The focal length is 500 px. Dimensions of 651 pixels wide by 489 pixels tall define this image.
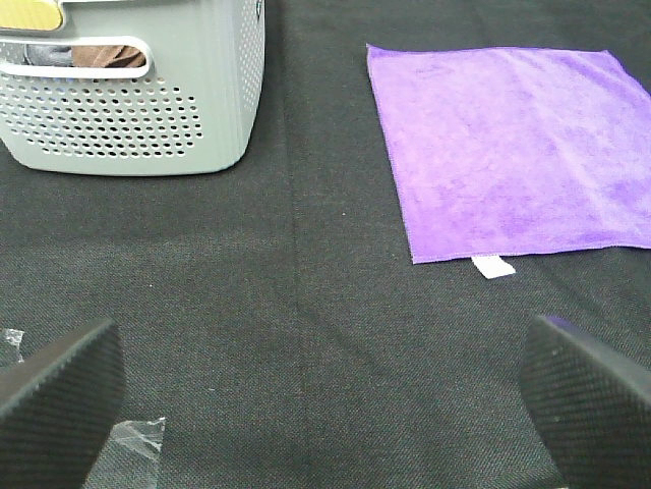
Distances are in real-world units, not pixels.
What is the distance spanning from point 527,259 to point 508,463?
17.5 centimetres

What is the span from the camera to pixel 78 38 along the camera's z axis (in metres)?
0.362

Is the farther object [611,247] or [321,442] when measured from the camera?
[611,247]

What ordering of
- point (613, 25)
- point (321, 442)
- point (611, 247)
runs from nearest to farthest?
1. point (321, 442)
2. point (611, 247)
3. point (613, 25)

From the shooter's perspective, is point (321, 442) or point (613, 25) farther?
point (613, 25)

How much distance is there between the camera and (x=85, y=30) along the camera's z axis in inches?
14.09

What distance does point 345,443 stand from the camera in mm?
334

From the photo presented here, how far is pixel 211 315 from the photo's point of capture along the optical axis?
39.5cm

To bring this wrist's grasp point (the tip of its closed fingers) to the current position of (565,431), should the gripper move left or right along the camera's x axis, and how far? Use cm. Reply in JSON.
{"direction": "right", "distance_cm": 5.0}

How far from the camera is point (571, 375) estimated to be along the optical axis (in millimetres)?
101

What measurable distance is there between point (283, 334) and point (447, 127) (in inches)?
11.67

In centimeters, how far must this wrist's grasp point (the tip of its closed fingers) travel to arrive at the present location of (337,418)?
24.7

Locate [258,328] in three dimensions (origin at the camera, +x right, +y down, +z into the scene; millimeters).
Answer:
(-50, 82, 388)

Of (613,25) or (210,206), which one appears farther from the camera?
(613,25)

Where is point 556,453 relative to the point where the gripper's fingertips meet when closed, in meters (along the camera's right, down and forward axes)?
(0.050, 0.018, -0.013)

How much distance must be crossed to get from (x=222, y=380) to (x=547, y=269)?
0.923 ft

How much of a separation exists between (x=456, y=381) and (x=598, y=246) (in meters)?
0.191

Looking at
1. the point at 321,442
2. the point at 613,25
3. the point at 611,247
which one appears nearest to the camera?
the point at 321,442

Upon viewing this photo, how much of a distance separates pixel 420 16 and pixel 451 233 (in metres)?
0.377

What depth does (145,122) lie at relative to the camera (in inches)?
17.06

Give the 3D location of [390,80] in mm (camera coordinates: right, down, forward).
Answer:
(79, -167, 596)

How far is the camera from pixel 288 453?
0.330 metres

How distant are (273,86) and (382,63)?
139 mm

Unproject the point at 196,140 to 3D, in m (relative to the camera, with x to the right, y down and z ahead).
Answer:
(-0.114, -0.074, 0.454)

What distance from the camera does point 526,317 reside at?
1.308 feet

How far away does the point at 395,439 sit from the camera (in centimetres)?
33.6

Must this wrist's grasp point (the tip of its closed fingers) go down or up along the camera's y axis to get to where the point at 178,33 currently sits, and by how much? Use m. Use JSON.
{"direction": "up", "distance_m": 0.169}
